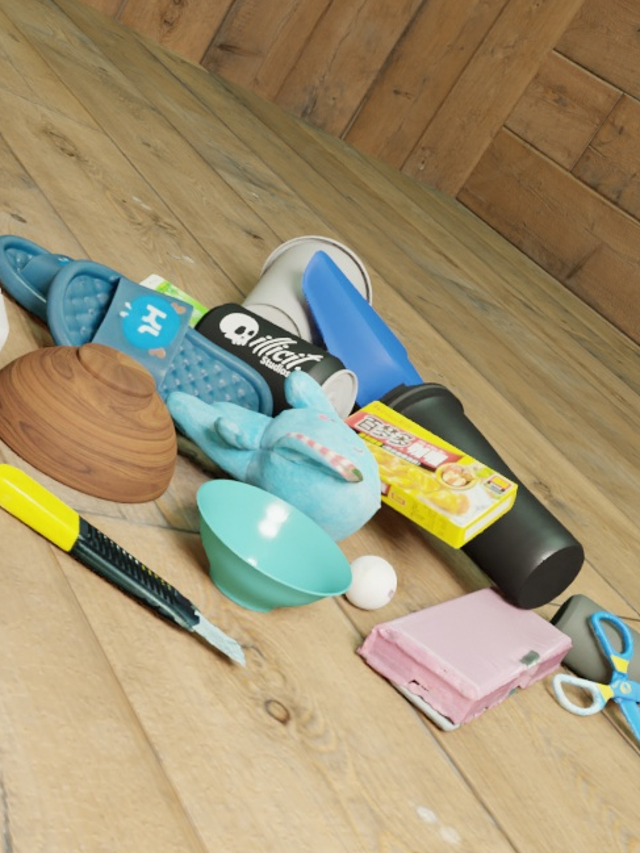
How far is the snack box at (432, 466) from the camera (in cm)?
98.2
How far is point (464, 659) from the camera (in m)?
0.896
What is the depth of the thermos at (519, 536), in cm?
104.4
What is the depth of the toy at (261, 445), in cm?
92.9
